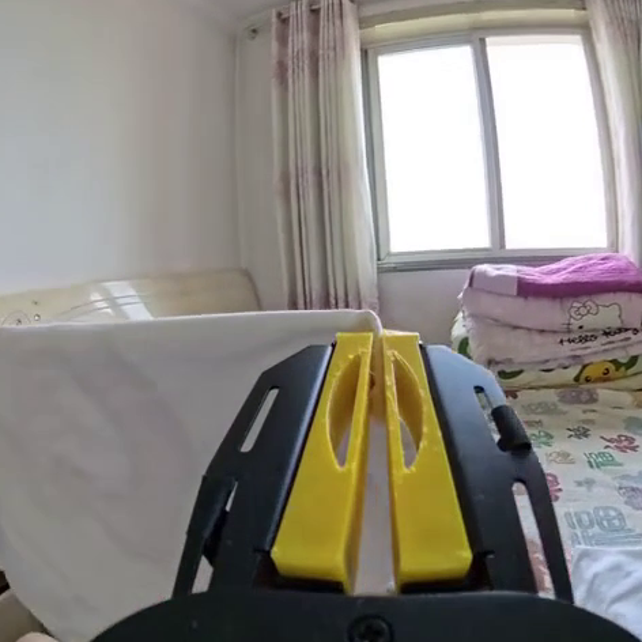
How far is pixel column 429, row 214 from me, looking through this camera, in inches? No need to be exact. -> Close to 108 in.
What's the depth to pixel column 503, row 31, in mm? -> It's roughly 2245 mm from the lens.
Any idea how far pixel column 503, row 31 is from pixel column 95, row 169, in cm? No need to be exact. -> It's about 293 cm.
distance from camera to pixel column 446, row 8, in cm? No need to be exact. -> It's roughly 221 cm from the lens.
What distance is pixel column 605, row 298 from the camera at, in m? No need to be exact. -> Maybe 1.47 m.
